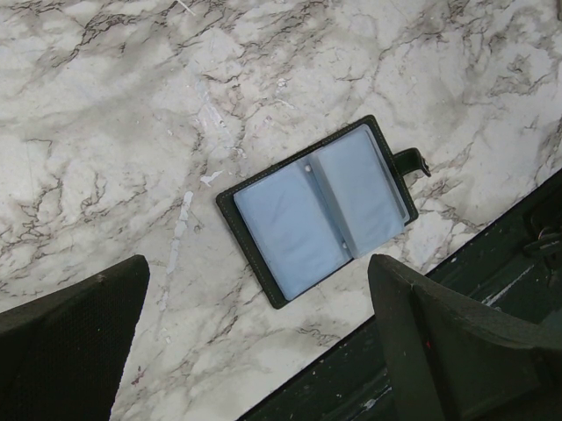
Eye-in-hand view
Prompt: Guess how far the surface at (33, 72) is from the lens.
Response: roughly 253 mm

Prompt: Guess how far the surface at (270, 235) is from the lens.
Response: roughly 298 mm

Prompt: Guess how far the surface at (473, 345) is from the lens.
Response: roughly 74 mm

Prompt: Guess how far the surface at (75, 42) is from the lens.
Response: roughly 261 mm

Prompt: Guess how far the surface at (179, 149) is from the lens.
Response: roughly 284 mm

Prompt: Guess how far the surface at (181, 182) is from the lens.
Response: roughly 284 mm

